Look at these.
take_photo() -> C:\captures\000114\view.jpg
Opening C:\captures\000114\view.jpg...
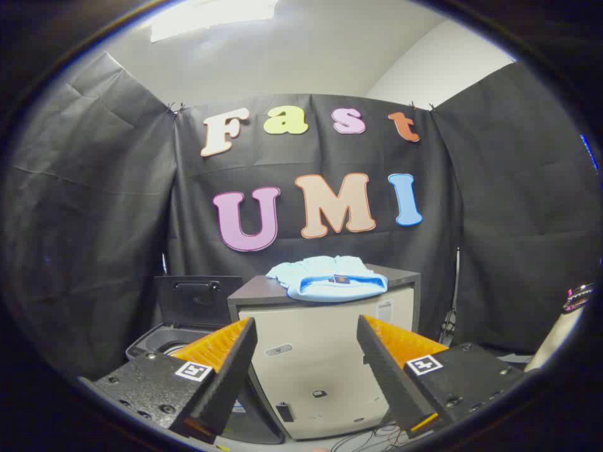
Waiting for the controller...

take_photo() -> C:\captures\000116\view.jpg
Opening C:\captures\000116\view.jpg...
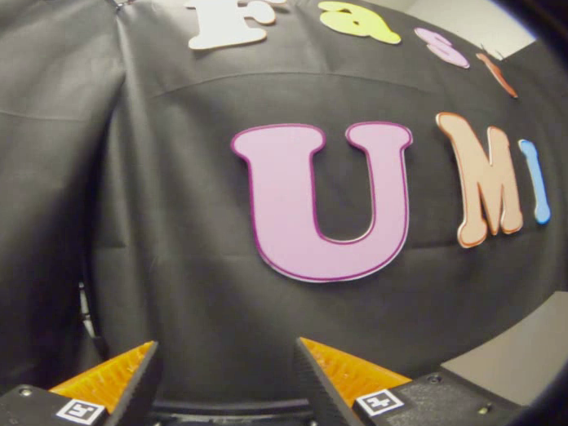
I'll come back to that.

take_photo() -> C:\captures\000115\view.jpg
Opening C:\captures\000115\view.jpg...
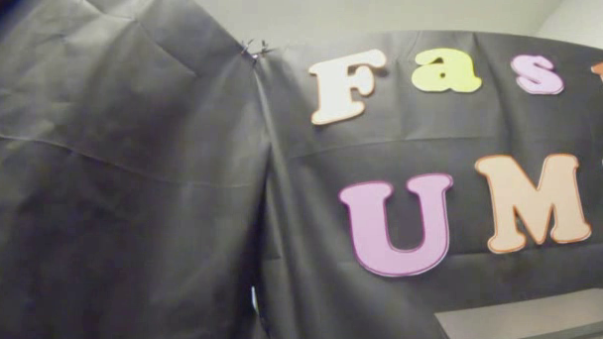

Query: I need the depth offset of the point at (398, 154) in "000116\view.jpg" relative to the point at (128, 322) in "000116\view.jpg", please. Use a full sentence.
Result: Seen from the camera, the point at (398, 154) in "000116\view.jpg" lies further off than the point at (128, 322) in "000116\view.jpg" by about 11.1 cm.
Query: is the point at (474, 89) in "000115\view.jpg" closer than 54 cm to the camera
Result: No
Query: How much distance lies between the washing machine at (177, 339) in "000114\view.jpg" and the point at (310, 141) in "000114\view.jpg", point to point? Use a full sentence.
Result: Between the washing machine at (177, 339) in "000114\view.jpg" and the point at (310, 141) in "000114\view.jpg", the distance is 110.7 cm.
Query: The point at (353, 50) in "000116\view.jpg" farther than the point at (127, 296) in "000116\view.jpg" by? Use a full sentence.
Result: The point at (353, 50) in "000116\view.jpg" is more remote from the camera than the point at (127, 296) in "000116\view.jpg" by 14.7 cm.
